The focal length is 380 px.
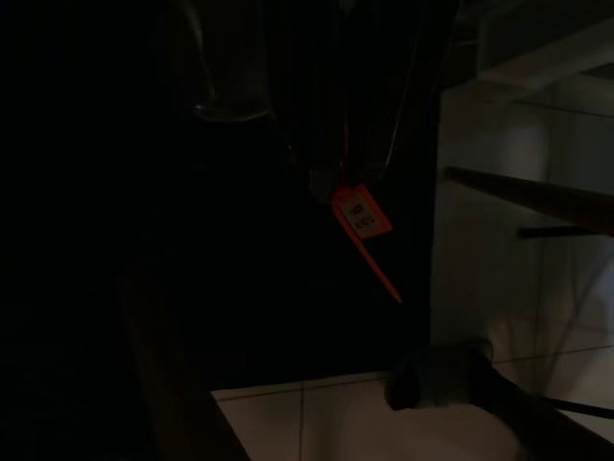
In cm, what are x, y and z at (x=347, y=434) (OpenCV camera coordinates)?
(7.9, 42.6, 81.7)

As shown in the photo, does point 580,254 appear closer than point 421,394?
No

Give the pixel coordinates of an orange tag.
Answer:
[360, 216]

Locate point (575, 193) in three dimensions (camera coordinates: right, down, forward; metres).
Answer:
(0.354, -0.060, 0.505)

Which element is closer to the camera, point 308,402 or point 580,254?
point 308,402

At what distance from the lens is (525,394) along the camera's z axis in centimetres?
71.8

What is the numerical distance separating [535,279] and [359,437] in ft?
1.889

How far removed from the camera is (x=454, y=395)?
0.776 metres

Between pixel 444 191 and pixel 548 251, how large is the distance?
1.160 ft

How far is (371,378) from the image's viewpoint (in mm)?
822

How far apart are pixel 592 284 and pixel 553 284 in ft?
0.491

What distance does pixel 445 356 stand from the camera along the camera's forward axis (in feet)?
2.666

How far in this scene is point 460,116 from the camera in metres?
0.830

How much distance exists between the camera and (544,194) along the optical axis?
1.803ft

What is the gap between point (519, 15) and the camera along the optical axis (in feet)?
2.036

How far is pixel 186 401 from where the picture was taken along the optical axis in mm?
285

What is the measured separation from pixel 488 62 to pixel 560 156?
16.15 inches
